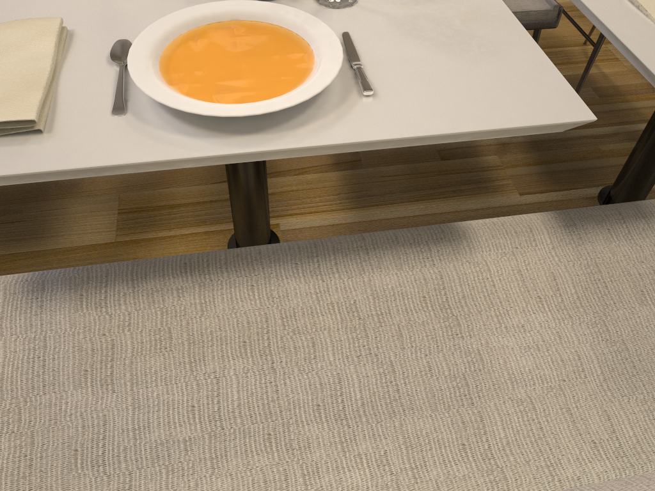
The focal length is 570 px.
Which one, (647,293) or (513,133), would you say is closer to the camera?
(513,133)

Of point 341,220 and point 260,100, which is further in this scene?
point 341,220

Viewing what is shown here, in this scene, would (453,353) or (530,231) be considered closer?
(453,353)

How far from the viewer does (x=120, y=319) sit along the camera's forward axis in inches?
34.3

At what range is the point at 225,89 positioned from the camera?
2.66 ft

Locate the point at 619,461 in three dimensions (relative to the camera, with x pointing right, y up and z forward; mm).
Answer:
(420, -344, 815)

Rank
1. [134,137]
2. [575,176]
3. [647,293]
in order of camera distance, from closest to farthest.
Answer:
[134,137], [647,293], [575,176]

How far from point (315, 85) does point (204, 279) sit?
1.17ft

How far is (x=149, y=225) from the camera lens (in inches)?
65.6

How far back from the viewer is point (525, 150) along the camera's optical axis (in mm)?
1950

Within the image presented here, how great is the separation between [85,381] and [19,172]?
317mm

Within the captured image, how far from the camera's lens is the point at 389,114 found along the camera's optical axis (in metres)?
0.82

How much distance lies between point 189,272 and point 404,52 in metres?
0.50

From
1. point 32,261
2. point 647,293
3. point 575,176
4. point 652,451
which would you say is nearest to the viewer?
point 652,451

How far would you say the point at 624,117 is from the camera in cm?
210

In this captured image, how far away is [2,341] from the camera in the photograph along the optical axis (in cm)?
84

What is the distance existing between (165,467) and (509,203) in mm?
1332

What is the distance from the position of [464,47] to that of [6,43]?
2.39 feet

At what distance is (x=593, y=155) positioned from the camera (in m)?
1.95

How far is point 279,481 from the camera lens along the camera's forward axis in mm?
776

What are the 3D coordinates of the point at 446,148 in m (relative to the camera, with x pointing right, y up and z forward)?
(0.41, 0.25, 1.94)

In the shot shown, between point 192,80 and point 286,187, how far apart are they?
3.20ft

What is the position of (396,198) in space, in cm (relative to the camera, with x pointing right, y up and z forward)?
(22, 7, 177)
